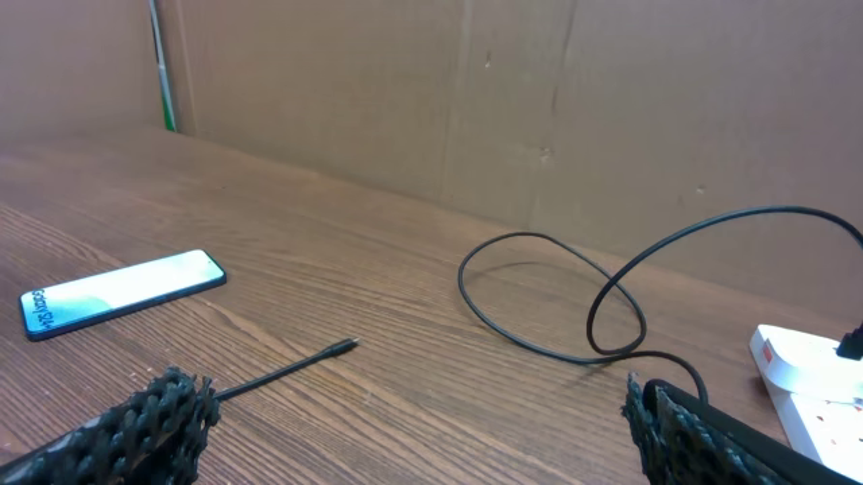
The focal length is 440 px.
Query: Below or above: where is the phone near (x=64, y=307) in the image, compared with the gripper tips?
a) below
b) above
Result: b)
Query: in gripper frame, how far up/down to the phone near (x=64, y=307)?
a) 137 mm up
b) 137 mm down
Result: b)
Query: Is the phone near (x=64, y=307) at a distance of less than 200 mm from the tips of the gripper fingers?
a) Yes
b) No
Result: b)
